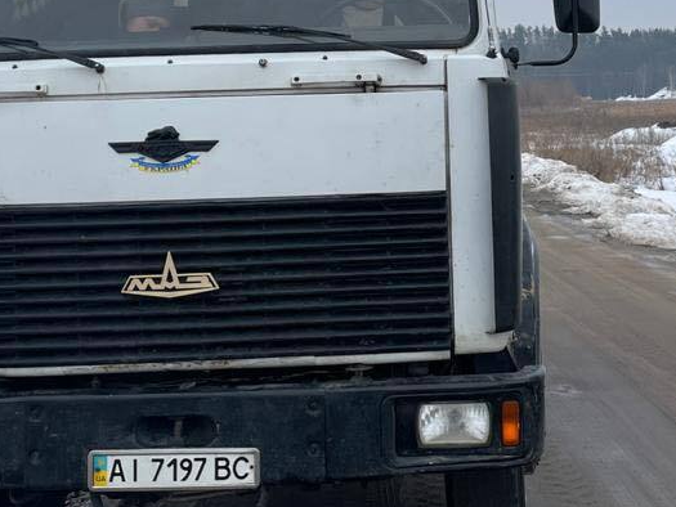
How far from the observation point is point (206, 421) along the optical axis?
4173 mm

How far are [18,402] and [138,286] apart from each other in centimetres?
51

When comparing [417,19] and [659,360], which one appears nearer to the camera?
[417,19]

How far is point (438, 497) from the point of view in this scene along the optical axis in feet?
19.6

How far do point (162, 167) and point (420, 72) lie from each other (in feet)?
2.89

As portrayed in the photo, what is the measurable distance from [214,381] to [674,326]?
6736 mm

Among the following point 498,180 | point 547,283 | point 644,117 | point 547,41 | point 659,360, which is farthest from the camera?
point 644,117

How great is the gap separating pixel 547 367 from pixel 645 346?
94 cm

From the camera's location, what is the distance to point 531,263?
17.1 feet

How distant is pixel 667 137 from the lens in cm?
4573

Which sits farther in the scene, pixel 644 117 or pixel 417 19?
pixel 644 117

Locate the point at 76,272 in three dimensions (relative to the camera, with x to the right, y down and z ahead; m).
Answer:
(-0.82, 0.05, 4.17)

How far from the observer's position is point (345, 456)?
162 inches

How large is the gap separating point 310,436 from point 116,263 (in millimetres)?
822

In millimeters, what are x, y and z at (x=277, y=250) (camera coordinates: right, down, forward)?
(-188, -14, 4101)

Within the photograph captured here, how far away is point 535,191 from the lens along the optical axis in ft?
85.0

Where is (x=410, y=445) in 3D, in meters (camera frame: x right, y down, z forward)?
(0.23, 0.60, 4.12)

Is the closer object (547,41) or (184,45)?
(184,45)

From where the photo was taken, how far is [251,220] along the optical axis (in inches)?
161

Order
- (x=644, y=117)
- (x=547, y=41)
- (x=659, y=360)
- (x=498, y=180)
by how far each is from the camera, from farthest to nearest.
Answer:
(x=644, y=117) → (x=659, y=360) → (x=547, y=41) → (x=498, y=180)

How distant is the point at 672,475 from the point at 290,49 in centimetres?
302

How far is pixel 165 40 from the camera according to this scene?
174 inches

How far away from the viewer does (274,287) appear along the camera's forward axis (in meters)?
4.11
